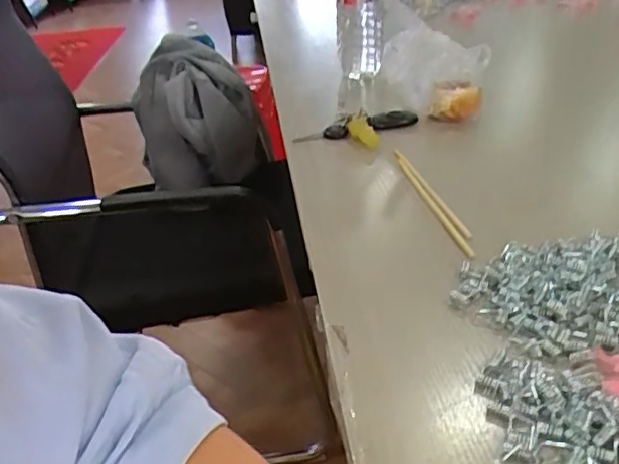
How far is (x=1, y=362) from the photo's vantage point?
8.93 inches

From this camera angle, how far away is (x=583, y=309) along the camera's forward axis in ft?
1.318

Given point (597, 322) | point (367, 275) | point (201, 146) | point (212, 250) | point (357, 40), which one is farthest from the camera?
point (201, 146)

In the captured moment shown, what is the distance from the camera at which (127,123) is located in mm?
2547

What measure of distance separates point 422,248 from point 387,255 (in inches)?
1.59

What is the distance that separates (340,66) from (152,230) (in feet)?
1.547

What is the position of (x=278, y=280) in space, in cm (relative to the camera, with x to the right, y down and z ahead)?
(-5.2, 8.3, 102.6)

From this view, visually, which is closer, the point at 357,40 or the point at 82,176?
the point at 357,40

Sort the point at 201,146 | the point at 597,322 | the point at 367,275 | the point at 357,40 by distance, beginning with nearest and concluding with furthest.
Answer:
the point at 597,322 → the point at 367,275 → the point at 357,40 → the point at 201,146

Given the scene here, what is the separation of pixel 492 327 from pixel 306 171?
0.298 m

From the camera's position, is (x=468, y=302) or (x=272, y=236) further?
(x=272, y=236)

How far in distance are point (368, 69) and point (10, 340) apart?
717mm

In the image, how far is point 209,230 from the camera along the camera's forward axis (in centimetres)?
103.5

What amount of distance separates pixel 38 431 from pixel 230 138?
3.333 ft

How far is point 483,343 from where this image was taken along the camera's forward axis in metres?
0.414

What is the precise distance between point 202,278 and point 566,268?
794mm

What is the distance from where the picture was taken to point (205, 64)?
1170 millimetres

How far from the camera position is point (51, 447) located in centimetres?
23.2

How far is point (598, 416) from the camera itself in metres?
0.325

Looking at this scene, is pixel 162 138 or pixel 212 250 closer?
pixel 212 250

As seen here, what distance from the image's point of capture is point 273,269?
101.5 cm

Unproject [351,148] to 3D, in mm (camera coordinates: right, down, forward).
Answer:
(46, -93, 670)

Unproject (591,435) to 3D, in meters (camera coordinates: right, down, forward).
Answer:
(0.149, 0.108, 0.320)
